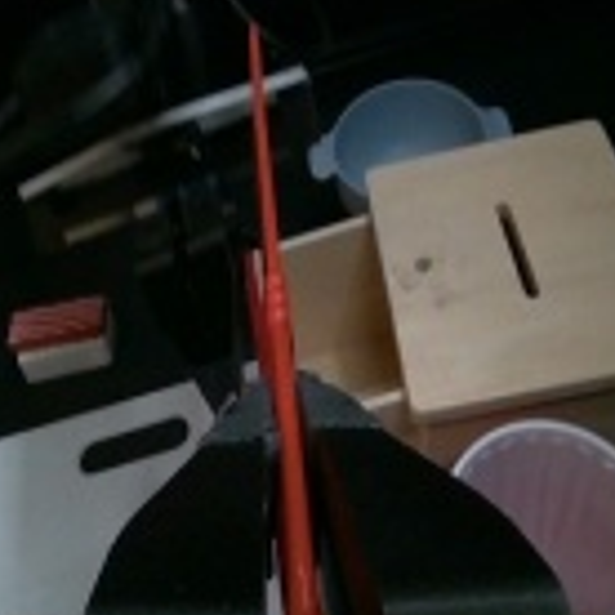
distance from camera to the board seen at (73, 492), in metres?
I'd say 0.470 metres.
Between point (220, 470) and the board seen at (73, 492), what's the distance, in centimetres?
It comes to 40.8 centimetres.
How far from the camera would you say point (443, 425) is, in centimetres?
37.2 centimetres or so.
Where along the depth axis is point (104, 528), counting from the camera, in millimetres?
455 millimetres or so.
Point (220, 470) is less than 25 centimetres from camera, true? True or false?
true
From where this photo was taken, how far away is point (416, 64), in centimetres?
Roughly 70.3 centimetres from the viewpoint.
